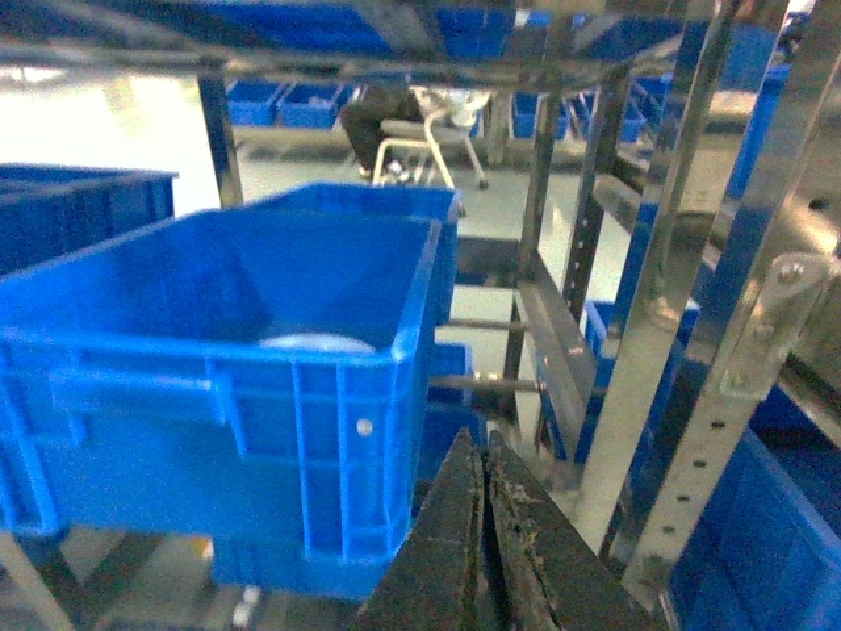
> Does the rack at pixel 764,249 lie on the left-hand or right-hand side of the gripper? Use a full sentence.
To line up with the rack at pixel 764,249, the gripper must shift right.
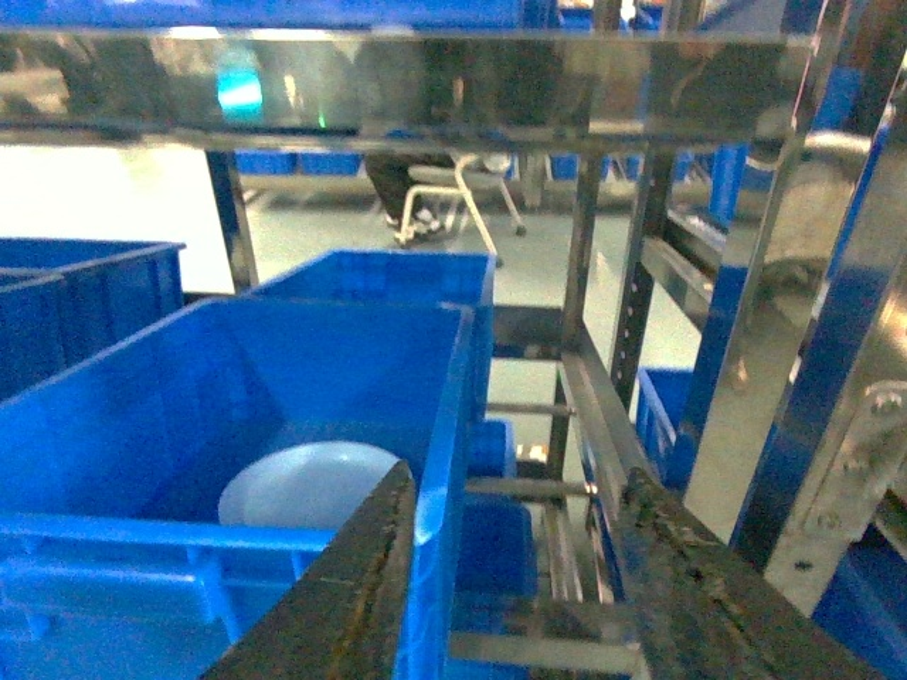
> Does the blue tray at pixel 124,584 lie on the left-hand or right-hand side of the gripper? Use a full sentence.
To line up with the blue tray at pixel 124,584, the gripper must shift left.
